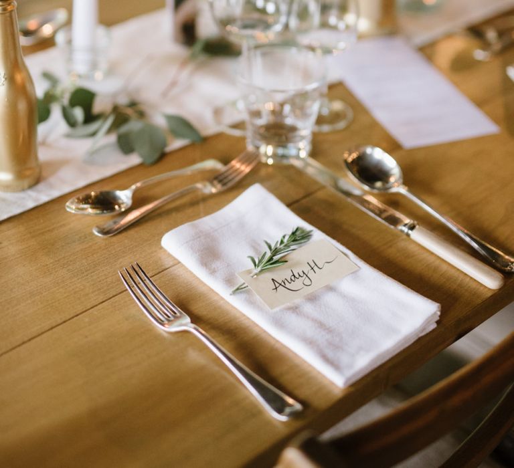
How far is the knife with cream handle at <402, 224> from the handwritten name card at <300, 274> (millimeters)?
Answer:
116
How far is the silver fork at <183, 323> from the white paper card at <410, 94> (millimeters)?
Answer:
439
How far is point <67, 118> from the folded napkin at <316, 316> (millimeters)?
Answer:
342
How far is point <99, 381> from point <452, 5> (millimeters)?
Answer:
754
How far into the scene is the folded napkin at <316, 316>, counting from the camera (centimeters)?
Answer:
73.2
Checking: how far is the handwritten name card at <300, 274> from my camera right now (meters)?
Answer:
0.762
